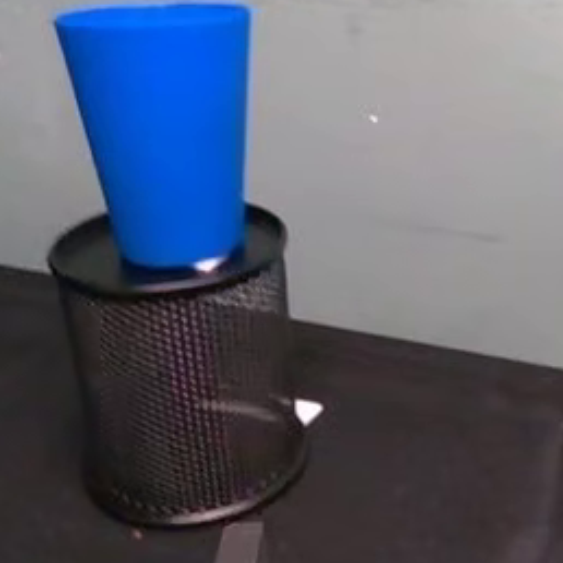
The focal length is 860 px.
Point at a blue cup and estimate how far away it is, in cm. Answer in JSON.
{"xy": [158, 73], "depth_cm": 26.0}
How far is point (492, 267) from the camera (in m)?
0.712
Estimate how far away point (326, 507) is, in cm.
32.4
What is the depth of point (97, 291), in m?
0.278
